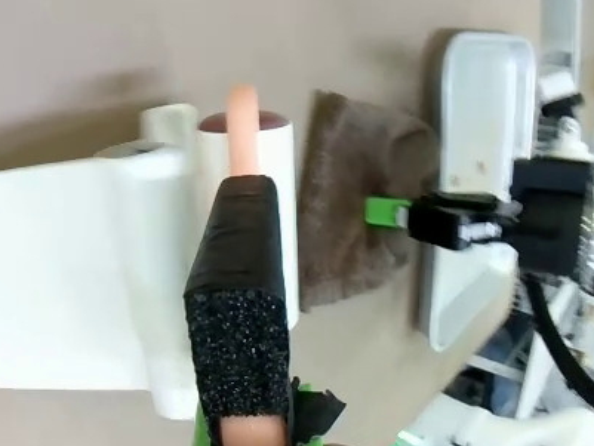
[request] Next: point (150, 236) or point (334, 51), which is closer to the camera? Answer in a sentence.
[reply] That would be point (150, 236).
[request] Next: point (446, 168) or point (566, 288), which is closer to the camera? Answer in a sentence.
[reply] That would be point (446, 168).
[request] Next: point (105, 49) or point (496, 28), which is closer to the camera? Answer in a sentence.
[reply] That would be point (105, 49).
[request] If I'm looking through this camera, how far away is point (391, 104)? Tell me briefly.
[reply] 45.6cm, roughly.
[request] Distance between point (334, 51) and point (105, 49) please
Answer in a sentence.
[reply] That's roughly 18.6cm.
